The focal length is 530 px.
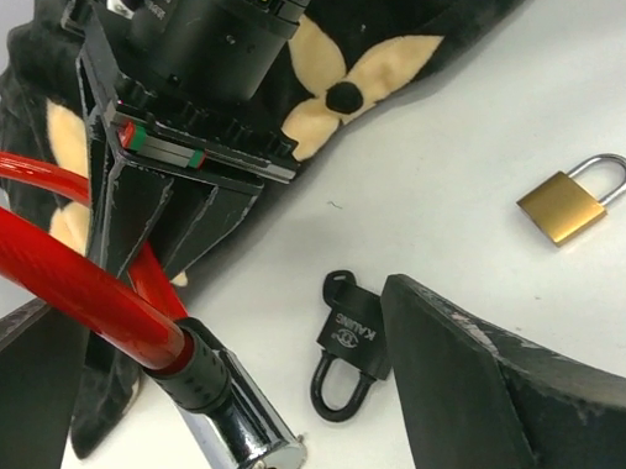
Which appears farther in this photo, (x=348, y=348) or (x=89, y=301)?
(x=348, y=348)

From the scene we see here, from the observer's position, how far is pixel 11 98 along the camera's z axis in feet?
1.453

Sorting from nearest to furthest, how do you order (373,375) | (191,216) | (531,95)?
(191,216) < (373,375) < (531,95)

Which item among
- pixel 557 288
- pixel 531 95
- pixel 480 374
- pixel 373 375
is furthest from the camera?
pixel 531 95

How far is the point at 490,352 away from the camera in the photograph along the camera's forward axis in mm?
96

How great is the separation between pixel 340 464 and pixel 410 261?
0.463 ft

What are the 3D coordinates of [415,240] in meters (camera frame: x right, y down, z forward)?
(0.069, 0.004, 0.382)

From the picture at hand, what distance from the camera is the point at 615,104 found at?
1.124 feet

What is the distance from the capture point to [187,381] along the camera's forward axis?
14.0cm

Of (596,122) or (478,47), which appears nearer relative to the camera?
(596,122)

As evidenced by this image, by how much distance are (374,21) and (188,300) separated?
0.952 feet

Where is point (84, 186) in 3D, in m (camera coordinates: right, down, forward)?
(-0.107, -0.022, 0.238)

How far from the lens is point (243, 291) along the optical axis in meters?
0.457

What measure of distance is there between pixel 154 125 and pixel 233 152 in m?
0.032

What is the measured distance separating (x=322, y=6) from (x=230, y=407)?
31.5cm

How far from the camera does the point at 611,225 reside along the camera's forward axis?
31.6cm

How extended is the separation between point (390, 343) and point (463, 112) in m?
0.296

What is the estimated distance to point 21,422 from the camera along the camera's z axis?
97 mm

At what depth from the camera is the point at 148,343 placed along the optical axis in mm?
122

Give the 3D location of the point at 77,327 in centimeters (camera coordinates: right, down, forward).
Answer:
(-6.0, 2.4, 13.0)

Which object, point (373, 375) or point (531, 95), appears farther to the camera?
point (531, 95)

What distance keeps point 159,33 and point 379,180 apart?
0.261m

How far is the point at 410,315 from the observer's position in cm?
12.9
